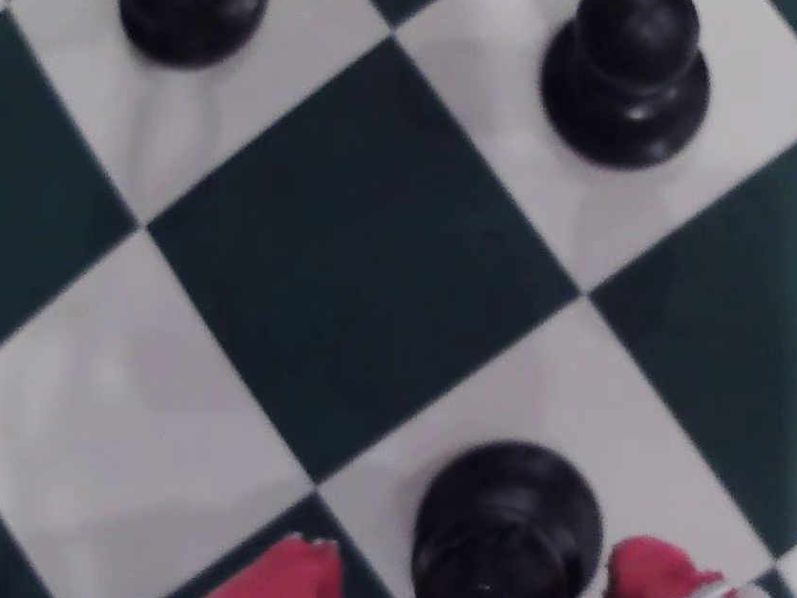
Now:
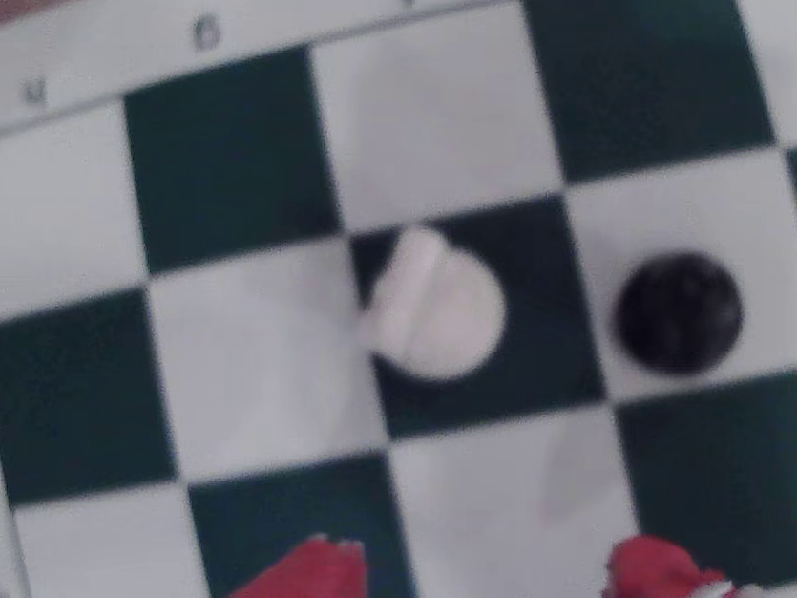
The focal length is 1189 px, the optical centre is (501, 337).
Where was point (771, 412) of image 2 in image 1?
out of view
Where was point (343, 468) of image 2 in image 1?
out of view
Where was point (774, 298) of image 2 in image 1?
out of view
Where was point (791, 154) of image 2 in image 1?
out of view
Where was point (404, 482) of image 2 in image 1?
out of view
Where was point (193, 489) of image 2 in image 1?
out of view
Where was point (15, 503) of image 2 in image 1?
out of view
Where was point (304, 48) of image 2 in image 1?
out of view
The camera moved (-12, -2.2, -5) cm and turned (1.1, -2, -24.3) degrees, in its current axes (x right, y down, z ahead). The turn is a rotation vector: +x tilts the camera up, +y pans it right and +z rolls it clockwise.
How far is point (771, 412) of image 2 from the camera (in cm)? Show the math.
Same point in image 1: out of view, so can't triangulate
Depth by eye ≈ 18.9 cm
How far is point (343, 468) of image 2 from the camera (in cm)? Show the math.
Same point in image 1: out of view, so can't triangulate
Depth by eye ≈ 19.5 cm
